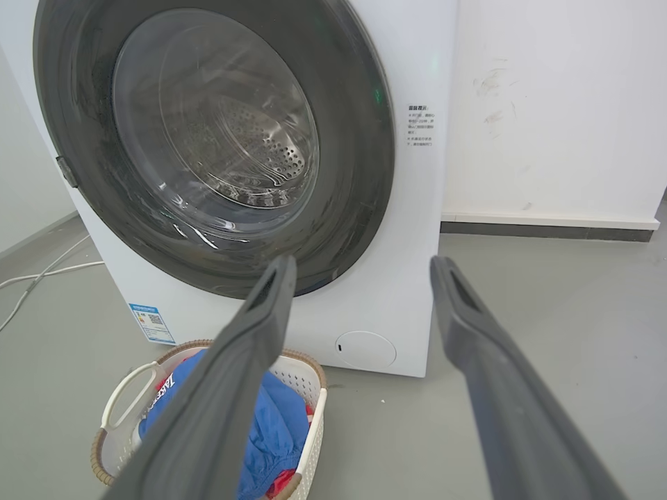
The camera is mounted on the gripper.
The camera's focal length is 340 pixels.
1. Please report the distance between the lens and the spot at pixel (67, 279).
~1.102m
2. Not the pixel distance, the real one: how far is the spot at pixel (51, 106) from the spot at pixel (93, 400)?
~0.567m
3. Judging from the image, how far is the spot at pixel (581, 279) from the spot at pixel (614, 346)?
~0.234m
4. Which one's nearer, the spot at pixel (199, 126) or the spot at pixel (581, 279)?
the spot at pixel (199, 126)
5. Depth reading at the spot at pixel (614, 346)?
~0.690m
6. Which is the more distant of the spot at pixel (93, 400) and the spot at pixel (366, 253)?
the spot at pixel (93, 400)
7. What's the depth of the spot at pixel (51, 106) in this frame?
~0.466m
